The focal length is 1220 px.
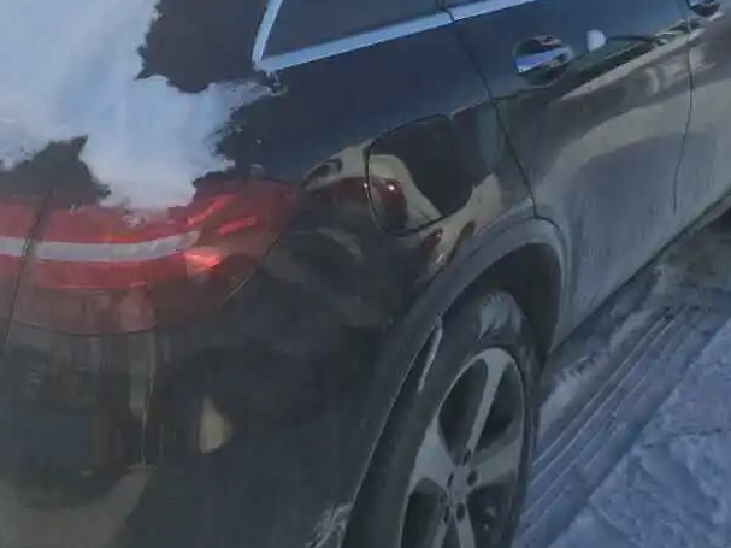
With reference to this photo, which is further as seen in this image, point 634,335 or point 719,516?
point 634,335

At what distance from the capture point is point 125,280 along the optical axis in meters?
1.69

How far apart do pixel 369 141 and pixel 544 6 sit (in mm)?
891

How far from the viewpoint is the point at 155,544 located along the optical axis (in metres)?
1.81

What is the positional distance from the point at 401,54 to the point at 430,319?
1.59 feet

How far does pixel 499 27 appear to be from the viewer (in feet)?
8.36

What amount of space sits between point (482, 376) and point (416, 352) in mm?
429

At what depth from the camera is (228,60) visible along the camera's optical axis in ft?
6.09

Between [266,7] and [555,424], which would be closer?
[266,7]

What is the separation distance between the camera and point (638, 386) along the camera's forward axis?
156 inches

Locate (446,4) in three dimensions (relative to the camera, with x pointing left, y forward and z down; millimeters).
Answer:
(-161, 2435, -538)

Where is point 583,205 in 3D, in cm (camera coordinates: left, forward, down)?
(-51, 294, -16)

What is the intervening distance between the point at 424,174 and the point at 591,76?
2.77 feet

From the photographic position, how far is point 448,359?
2374mm

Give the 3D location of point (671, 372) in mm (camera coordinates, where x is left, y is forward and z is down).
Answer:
(-965, 4050, 309)

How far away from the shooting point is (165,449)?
69.5 inches

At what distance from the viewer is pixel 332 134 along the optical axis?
6.46 feet

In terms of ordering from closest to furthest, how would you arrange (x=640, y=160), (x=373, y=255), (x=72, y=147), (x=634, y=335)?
(x=72, y=147)
(x=373, y=255)
(x=640, y=160)
(x=634, y=335)

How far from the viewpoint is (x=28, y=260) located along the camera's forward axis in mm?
1677

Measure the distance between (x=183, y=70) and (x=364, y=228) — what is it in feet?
1.39

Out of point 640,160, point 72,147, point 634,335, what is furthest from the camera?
point 634,335

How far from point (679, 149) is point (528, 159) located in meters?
1.18

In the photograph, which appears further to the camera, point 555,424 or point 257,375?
point 555,424
